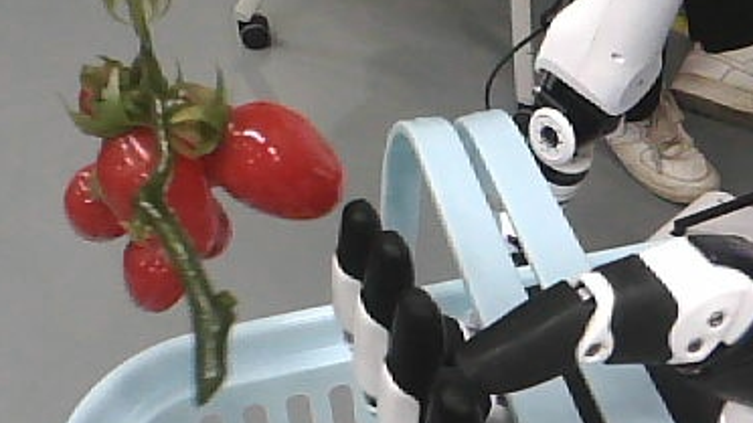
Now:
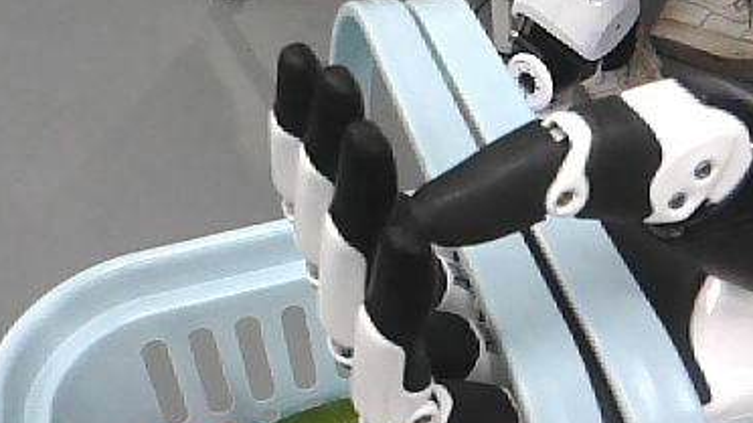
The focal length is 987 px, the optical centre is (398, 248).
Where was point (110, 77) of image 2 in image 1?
hidden
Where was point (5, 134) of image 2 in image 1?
[35, 183]
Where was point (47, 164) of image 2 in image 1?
hidden
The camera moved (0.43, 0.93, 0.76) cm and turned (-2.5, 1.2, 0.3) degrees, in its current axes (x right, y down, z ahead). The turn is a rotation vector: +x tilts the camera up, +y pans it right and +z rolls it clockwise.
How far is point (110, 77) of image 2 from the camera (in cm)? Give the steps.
Match in image 1: hidden, so can't triangulate
Depth by eye ≈ 151.2 cm
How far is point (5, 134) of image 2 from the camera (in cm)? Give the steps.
Match in image 1: (35, 183)
Lens distortion: small
With the camera's turn undone = (35, 183) rotated by (2.5, -1.2, -0.3) degrees = (9, 141)
Shift in y = 141 − 134 = 7 px, too small to triangulate
Depth by eye ≈ 145.0 cm
